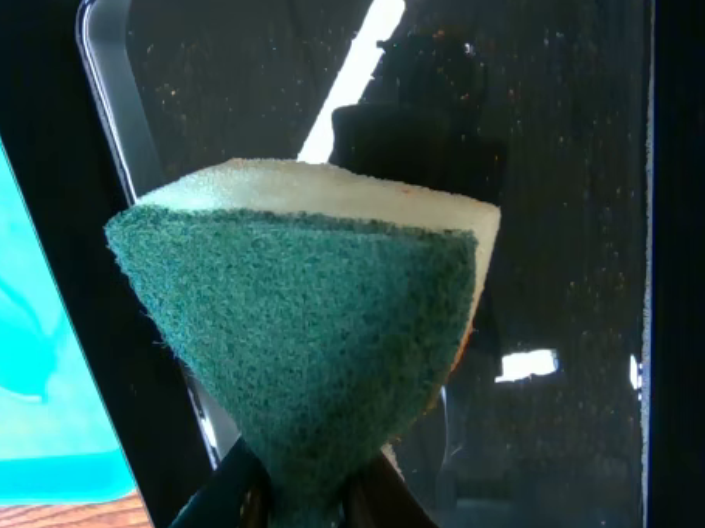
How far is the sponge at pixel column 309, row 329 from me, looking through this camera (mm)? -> ~69 mm
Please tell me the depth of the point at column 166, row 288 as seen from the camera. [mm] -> ~71 mm
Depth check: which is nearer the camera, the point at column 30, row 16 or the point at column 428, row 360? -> The point at column 428, row 360
